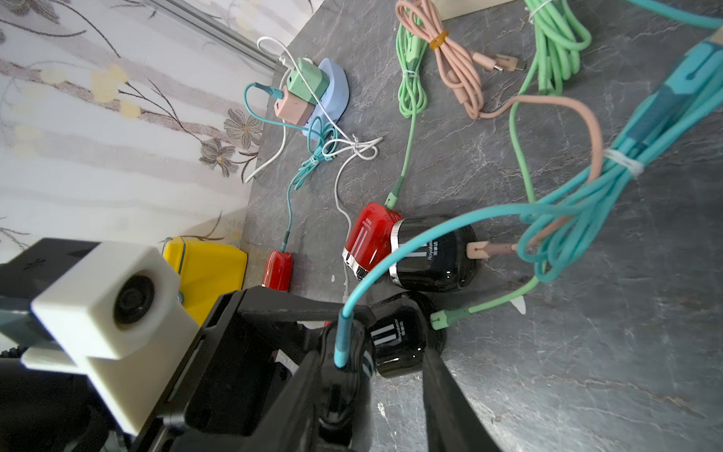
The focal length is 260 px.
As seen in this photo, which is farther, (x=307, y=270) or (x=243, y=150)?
(x=243, y=150)

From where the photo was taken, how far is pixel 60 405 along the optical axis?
0.454 ft

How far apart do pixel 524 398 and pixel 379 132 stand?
0.266 meters

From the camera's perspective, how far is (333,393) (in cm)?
11.5

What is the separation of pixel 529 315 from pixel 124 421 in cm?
21.5

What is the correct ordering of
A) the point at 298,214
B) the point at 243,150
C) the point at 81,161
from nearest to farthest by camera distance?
the point at 298,214 → the point at 81,161 → the point at 243,150

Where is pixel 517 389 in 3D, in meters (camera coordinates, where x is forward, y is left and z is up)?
(0.161, -0.096, -0.094)

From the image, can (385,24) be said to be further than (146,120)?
No

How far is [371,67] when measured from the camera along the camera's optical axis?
350mm

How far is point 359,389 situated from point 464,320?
108 mm

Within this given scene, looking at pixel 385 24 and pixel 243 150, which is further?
pixel 243 150

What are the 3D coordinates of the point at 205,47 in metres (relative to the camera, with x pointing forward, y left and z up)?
(0.690, 0.413, 0.442)

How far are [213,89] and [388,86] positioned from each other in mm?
618

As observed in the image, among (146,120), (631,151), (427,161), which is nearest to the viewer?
(631,151)

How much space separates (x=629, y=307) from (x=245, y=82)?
0.892 meters

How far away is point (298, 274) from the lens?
415 mm

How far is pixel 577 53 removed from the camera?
0.149m

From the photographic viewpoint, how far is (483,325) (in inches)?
7.22

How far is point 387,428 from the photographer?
0.233 m

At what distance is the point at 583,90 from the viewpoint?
158 millimetres

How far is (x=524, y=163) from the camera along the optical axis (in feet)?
0.579

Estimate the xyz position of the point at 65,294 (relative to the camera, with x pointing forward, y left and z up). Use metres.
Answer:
(0.087, 0.095, -0.020)

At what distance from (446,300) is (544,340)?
6.8cm
